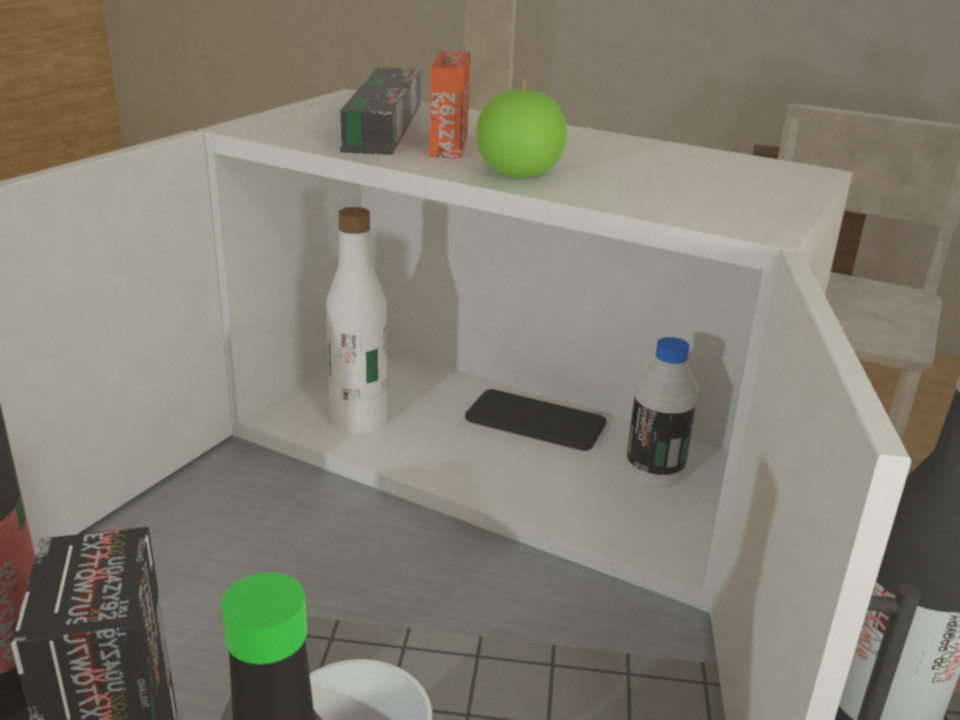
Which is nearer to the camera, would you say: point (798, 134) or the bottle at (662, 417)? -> the bottle at (662, 417)
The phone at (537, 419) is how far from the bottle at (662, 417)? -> 6.5 inches
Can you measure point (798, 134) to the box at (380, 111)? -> 66.3 inches
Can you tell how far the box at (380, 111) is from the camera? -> 31.2 inches
